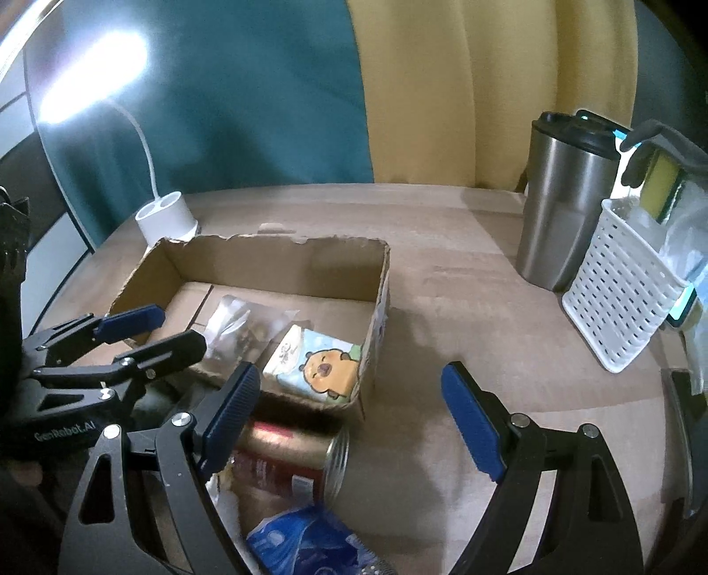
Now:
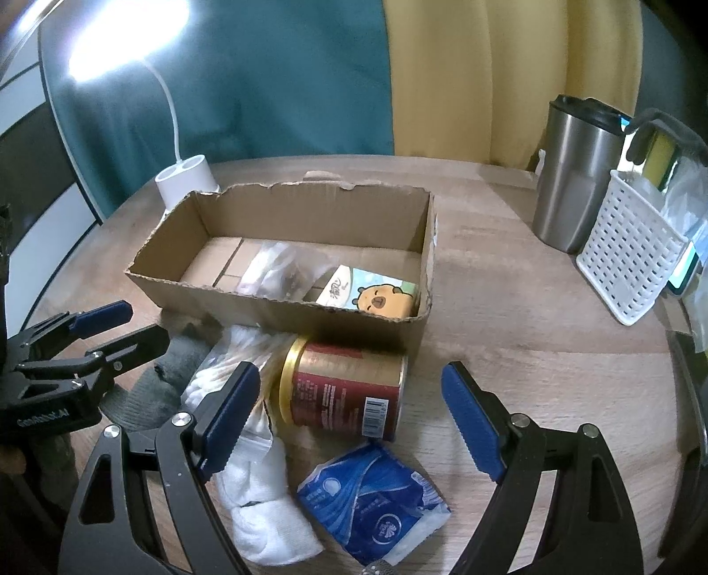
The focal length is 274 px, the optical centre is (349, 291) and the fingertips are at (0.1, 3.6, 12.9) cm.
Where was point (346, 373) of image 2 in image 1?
[276, 452]
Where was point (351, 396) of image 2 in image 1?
[279, 472]
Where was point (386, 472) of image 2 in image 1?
[322, 533]
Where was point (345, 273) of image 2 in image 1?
[296, 335]
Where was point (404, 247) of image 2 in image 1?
[364, 298]
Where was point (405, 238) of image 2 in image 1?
[362, 290]
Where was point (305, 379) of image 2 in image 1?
[242, 452]
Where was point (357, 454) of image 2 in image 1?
[297, 515]
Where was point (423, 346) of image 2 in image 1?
[373, 412]
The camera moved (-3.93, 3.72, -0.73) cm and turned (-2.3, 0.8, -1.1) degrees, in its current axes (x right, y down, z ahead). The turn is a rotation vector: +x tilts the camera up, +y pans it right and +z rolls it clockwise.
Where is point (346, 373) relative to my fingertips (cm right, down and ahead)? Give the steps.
In image 1: (276, 452)
Lens distortion: too large to triangulate
Depth: about 12.9 cm
Right of the camera: about -0.2 cm
Down from the camera: about 4.0 cm
Offset = (right, down, depth) - fingertips = (-0.2, 4.0, 12.9) - (0.1, 3.6, 12.9) = (-0.3, 0.4, 0.0) cm
Is that point where the fingertips would close? yes
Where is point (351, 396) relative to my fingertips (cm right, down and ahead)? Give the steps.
In image 1: (279, 472)
Lens distortion: too large to triangulate
Depth: about 12.4 cm
Right of the camera: about 0.1 cm
Down from the camera: about 5.0 cm
Offset = (right, down, depth) - fingertips = (0.1, 5.0, 12.4) - (0.1, 3.6, 12.9) = (0.0, 1.4, -0.5) cm
Is that point where the fingertips would close? maybe
